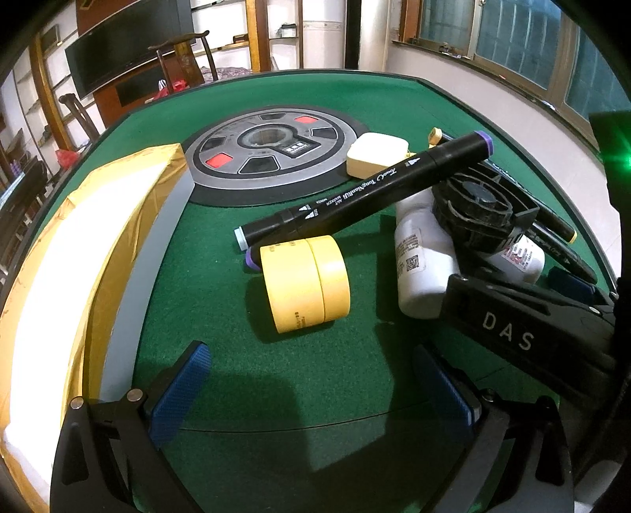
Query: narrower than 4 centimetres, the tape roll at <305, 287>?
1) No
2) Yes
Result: 2
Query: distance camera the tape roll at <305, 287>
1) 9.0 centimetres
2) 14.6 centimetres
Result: 1
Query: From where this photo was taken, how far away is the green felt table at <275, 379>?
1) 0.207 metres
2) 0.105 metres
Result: 2
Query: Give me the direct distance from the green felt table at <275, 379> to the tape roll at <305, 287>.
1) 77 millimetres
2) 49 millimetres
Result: 2
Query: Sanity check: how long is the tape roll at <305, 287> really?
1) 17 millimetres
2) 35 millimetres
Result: 2
